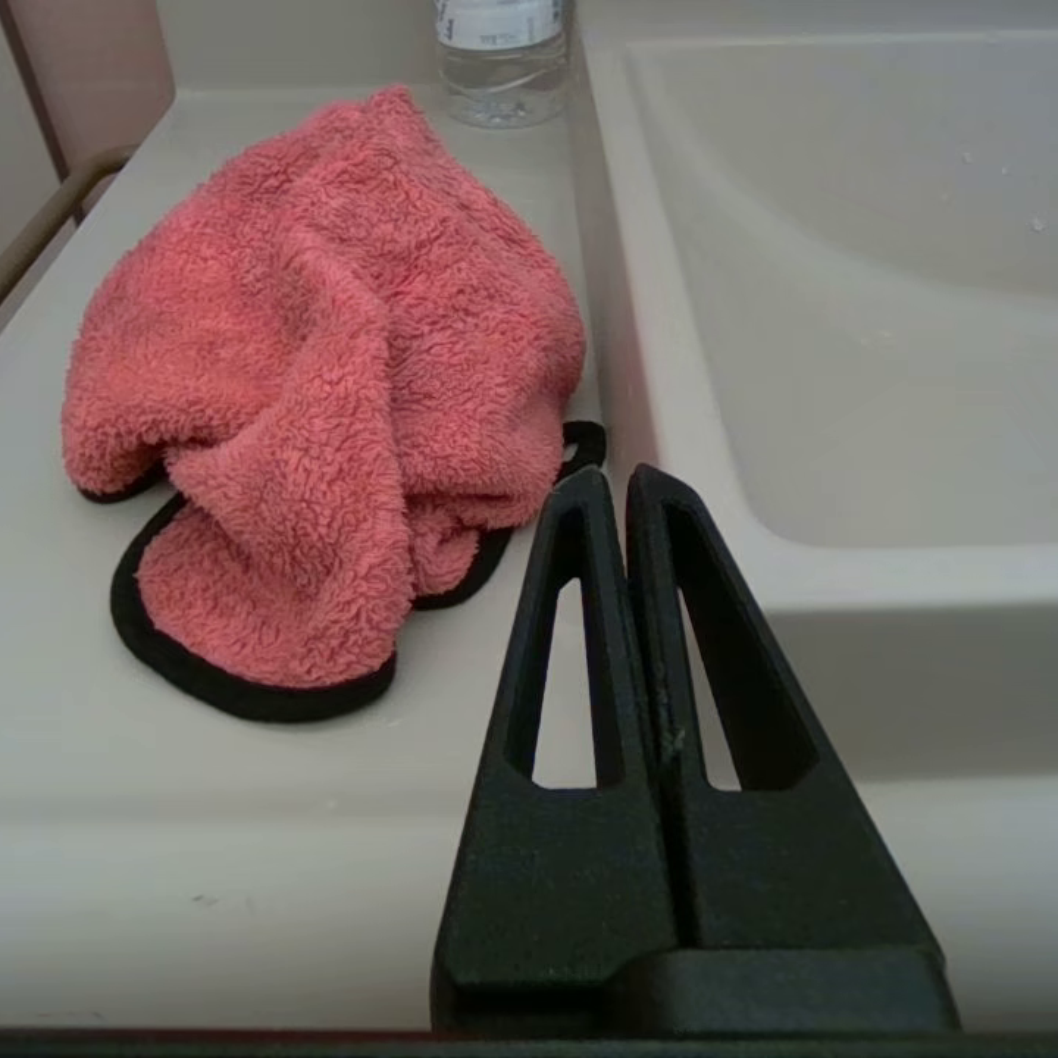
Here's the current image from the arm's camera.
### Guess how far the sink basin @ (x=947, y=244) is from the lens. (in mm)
463 mm

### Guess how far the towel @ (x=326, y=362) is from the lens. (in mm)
213 mm

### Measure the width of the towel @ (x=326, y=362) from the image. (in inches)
6.0 in

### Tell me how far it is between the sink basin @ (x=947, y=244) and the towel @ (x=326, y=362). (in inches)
14.5 in

